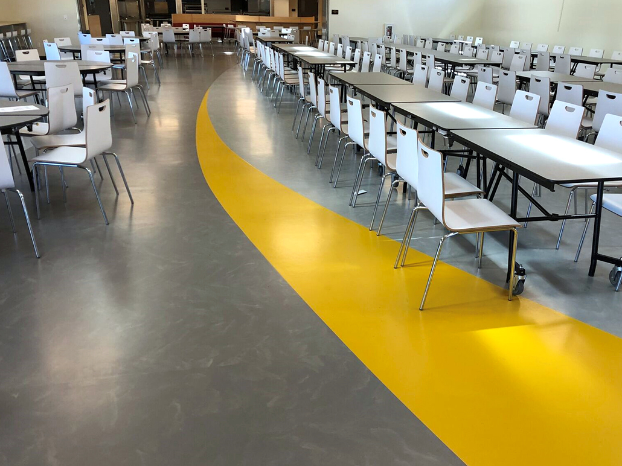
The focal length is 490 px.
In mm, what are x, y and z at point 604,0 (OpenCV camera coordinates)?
(6444, -5106, 10760)

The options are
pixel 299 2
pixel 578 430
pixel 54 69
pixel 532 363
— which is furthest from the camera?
pixel 299 2

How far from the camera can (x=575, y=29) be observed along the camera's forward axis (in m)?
11.8

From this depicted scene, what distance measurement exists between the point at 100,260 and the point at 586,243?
353cm

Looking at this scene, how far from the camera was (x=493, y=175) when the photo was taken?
3.71 metres

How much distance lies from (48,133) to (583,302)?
4.42 metres

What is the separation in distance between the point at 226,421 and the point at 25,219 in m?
2.81

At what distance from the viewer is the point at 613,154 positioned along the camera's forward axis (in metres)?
3.00

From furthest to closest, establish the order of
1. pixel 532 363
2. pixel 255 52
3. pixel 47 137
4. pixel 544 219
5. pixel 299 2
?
pixel 299 2 → pixel 255 52 → pixel 47 137 → pixel 544 219 → pixel 532 363

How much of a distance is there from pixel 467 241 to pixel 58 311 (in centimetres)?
282

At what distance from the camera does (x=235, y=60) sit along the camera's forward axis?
1481 centimetres

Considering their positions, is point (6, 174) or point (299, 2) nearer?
point (6, 174)

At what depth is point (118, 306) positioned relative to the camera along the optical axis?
285 cm

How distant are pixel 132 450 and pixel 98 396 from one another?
38cm

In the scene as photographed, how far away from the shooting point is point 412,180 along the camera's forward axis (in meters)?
3.20

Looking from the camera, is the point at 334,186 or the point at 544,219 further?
the point at 334,186

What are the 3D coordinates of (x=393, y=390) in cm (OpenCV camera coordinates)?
(38, 72, 227)

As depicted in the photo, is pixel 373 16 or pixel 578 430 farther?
pixel 373 16

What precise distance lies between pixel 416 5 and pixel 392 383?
16690 millimetres

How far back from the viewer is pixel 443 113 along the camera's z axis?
410 centimetres

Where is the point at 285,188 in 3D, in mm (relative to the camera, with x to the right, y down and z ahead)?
(-246, -427, 4731)

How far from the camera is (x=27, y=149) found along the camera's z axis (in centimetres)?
603

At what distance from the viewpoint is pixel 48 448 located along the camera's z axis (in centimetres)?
193
